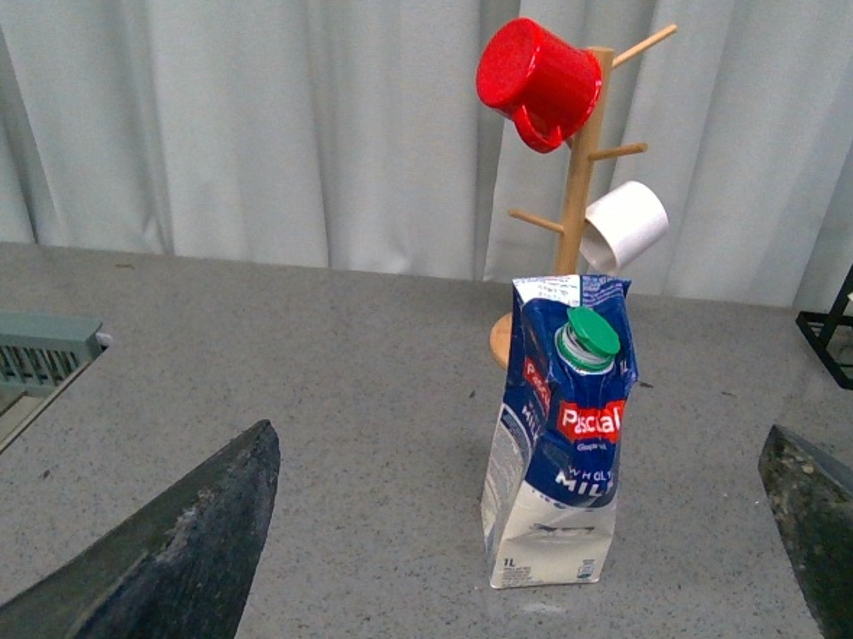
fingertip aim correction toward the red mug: 4.2 cm to the right, then 2.2 cm up
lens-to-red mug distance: 40.4 cm
